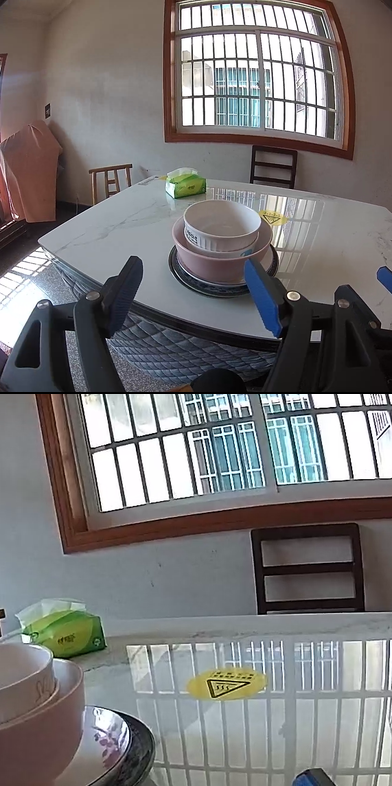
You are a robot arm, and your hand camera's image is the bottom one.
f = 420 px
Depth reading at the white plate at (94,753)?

Close to 0.33 metres.

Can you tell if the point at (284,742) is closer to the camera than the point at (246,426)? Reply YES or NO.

YES.

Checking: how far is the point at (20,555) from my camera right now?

It's roughly 1.58 metres from the lens.

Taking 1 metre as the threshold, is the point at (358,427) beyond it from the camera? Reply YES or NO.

YES.

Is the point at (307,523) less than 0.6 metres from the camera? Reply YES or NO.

NO.

